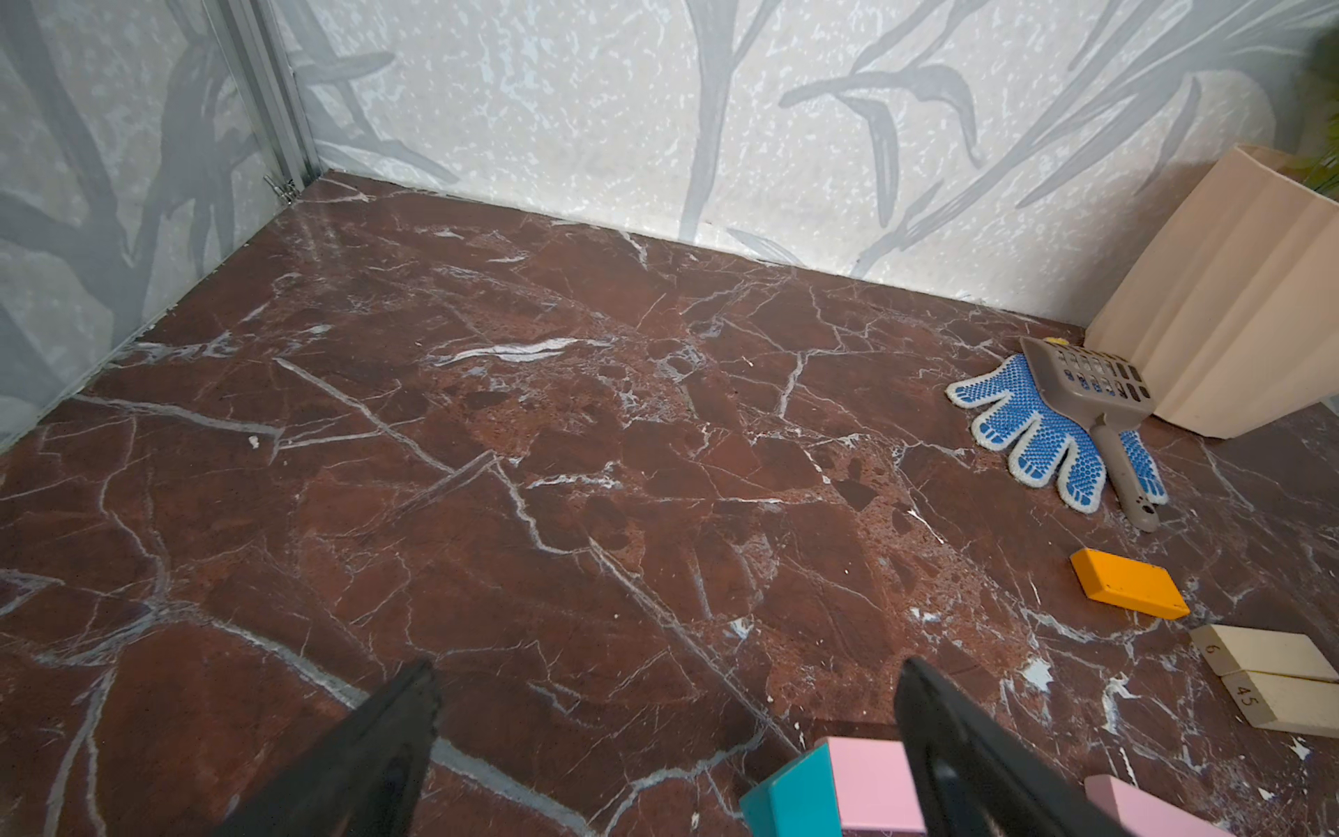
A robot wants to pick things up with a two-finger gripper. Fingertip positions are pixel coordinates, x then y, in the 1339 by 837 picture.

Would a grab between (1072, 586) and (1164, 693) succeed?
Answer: No

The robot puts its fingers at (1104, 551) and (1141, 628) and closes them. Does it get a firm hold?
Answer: Yes

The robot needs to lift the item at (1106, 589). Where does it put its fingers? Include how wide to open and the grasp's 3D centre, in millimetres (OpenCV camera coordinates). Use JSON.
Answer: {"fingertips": [[1086, 543], [1163, 639]], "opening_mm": 62, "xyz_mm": [301, 106, 309]}

